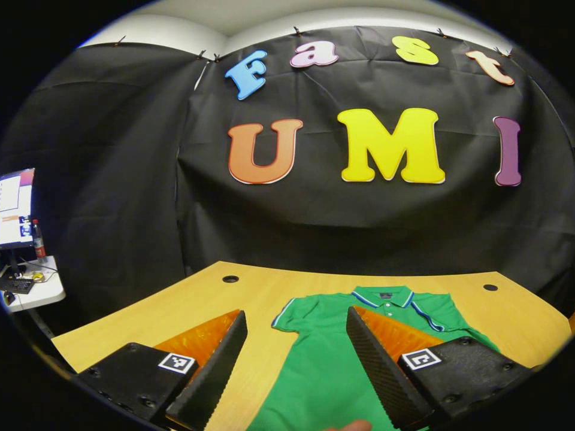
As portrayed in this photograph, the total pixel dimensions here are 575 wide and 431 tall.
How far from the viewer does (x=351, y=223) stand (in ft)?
1.99

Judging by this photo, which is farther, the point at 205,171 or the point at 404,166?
the point at 205,171

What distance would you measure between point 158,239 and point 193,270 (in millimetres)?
228

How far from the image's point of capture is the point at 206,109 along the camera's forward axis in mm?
692

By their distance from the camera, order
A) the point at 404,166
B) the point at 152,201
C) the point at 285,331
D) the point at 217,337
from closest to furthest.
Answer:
the point at 217,337 < the point at 285,331 < the point at 404,166 < the point at 152,201

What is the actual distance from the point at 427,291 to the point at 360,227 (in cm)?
33.1

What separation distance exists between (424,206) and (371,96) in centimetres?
47.6

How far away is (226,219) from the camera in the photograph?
73.5 cm

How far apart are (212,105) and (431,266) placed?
1178 mm

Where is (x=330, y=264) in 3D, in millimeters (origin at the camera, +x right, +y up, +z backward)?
(158, -199, -662)

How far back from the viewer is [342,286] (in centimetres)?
51.4

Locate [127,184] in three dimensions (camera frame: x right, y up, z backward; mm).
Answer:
(-659, 151, -584)

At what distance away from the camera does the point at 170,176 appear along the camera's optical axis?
0.74 meters

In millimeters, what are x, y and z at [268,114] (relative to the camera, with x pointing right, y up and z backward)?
(-72, 453, -660)

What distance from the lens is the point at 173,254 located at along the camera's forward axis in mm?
764

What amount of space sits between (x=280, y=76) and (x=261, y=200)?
0.63 meters

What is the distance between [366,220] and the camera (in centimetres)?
59.0

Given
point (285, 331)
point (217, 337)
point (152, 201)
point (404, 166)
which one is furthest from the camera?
point (152, 201)

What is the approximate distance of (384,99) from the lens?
50.3cm

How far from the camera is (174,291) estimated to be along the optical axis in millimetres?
433

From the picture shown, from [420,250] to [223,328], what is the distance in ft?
2.27

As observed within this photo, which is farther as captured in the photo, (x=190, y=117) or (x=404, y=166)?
(x=190, y=117)
